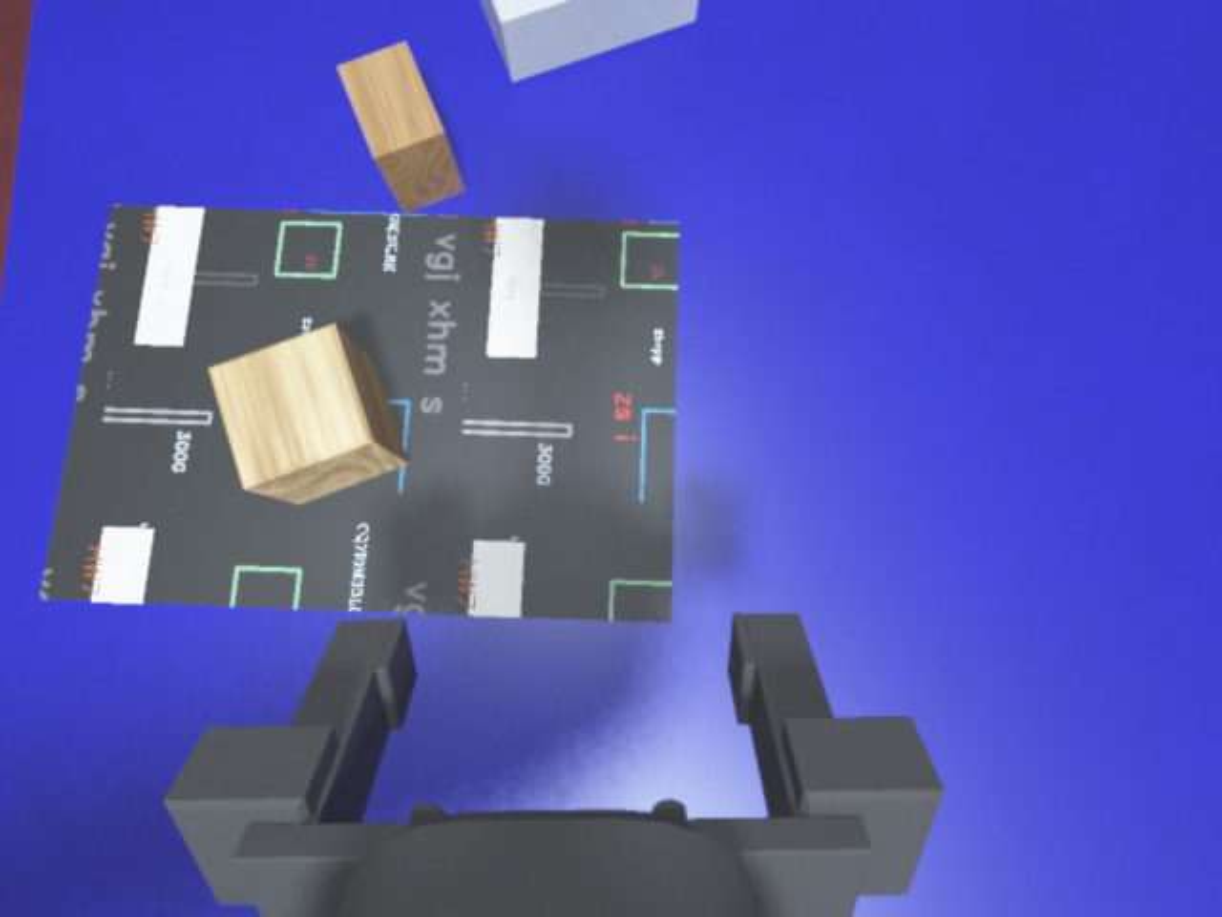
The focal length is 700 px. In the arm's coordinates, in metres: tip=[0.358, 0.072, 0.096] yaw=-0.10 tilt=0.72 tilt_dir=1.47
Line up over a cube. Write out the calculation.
Cube: at (308, 417)
Going straight down, the gripper lands at: (586, 624)
Gap right in the image ~ -0.080 m
Gap up in the image ~ 0.063 m
Image right, in the arm's axes = (cos(yaw), sin(yaw)) = (cos(-0.10), sin(-0.10)) = (0.995, -0.100)
Image up, in the arm's axes = (-sin(yaw), cos(yaw)) = (0.100, 0.995)
Move = gap right * image right + gap up * image up = -0.080 * (0.995, -0.100) + 0.063 * (0.100, 0.995) = (-0.073, 0.071) m
Target = tip + move = (0.358, 0.072) + (-0.073, 0.071) = (0.285, 0.143) m
Distance to move = sqrt((-0.073)**2 + 0.071**2) = 0.102 m
Lined up before the move (within 0.02 m)? 0.102 >= 0.02, so no
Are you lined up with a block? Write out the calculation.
Block: at (401, 127)
Going straight down, the gripper lands at: (586, 624)
Gap right in the image ~ -0.061 m
Gap up in the image ~ 0.168 m
Image right, in the arm's axes = (cos(yaw), sin(yaw)) = (cos(-0.10), sin(-0.10)) = (0.995, -0.100)
Image up, in the arm's axes = (-sin(yaw), cos(yaw)) = (0.100, 0.995)
Move = gap right * image right + gap up * image up = -0.061 * (0.995, -0.100) + 0.168 * (0.100, 0.995) = (-0.044, 0.173) m
Target = tip + move = (0.358, 0.072) + (-0.044, 0.173) = (0.314, 0.245) m
Distance to move = sqrt((-0.044)**2 + 0.173**2) = 0.179 m
Lined up (within 0.02 m)? 0.179 >= 0.02, so no
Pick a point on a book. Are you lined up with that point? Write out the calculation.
Book: at (472, 384)
Going straight down, the gripper lands at: (586, 624)
Gap right in the image ~ -0.040 m
Gap up in the image ~ 0.084 m
Image right, in the arm's axes = (cos(yaw), sin(yaw)) = (cos(-0.10), sin(-0.10)) = (0.995, -0.100)
Image up, in the arm's axes = (-sin(yaw), cos(yaw)) = (0.100, 0.995)
Move = gap right * image right + gap up * image up = -0.040 * (0.995, -0.100) + 0.084 * (0.100, 0.995) = (-0.031, 0.088) m
Target = tip + move = (0.358, 0.072) + (-0.031, 0.088) = (0.327, 0.160) m
Distance to move = sqrt((-0.031)**2 + 0.088**2) = 0.093 m
Lined up (within 0.02 m)? 0.093 >= 0.02, so no
